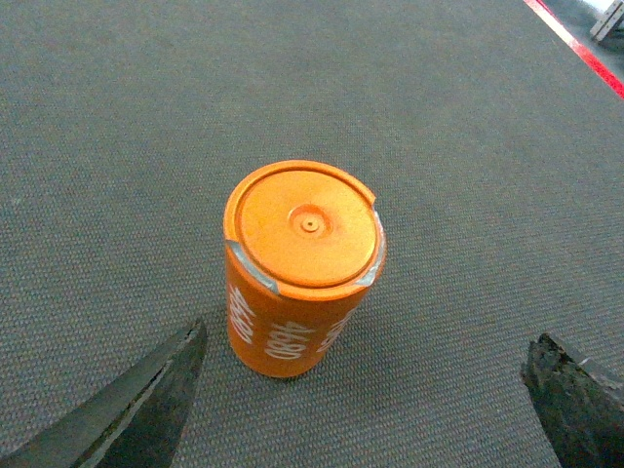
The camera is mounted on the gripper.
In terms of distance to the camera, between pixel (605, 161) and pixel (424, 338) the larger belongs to pixel (605, 161).
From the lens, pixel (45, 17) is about 263 millimeters away.
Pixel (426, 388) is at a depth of 170 millimeters.
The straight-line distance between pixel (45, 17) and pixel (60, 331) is 233 millimeters.
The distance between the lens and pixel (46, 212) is 185 millimeters.
